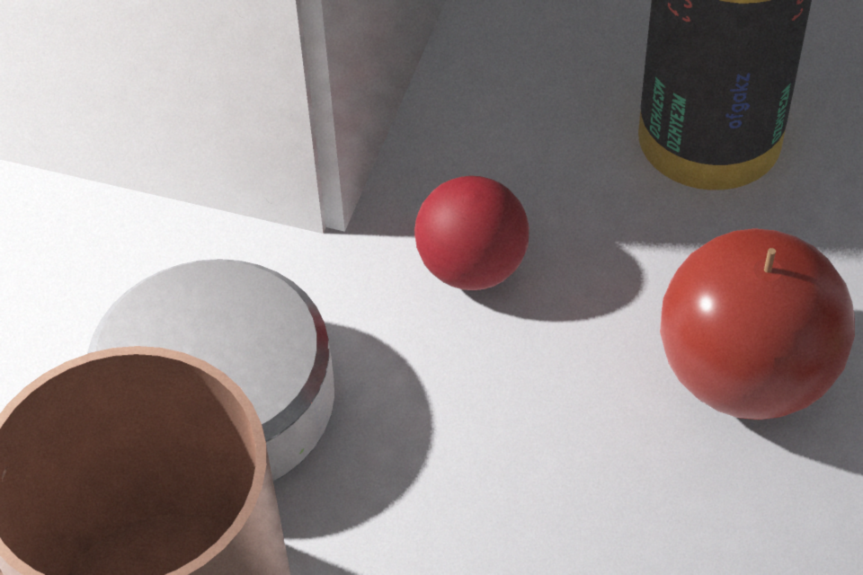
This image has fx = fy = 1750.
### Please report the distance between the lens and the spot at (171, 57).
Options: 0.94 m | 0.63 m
0.63 m

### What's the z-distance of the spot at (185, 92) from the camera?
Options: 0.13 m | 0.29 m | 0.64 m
0.64 m

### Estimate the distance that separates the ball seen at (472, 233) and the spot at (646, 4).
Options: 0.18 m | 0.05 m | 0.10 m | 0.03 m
0.18 m

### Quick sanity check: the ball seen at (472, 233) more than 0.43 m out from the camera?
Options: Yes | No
Yes

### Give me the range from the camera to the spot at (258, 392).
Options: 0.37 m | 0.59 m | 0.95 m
0.59 m

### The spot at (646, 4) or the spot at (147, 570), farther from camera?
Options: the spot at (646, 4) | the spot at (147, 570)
the spot at (646, 4)

